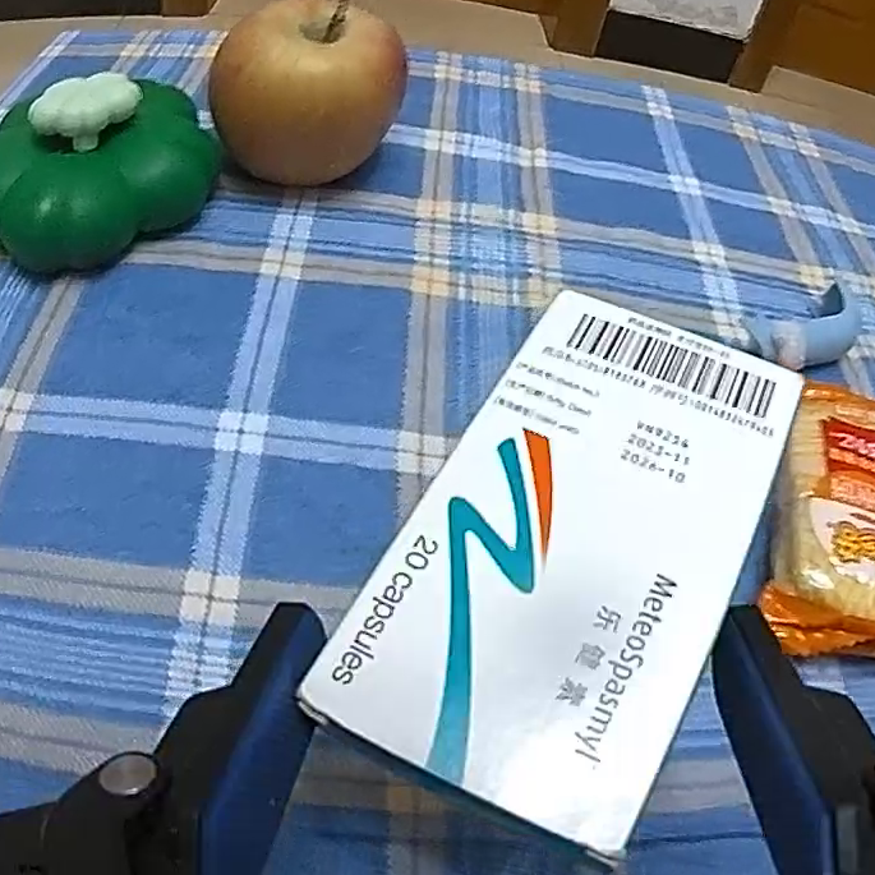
<question>Sorting the image centre and the orange snack packet at pixel (x=837, y=523) by x ascending, which comes first, the object or the centre?</question>
<answer>the centre</answer>
<question>With pixel x increasing to the right, is the image centre's x minus the orange snack packet at pixel (x=837, y=523)'s x-coordinate negative or positive?</question>
<answer>negative</answer>
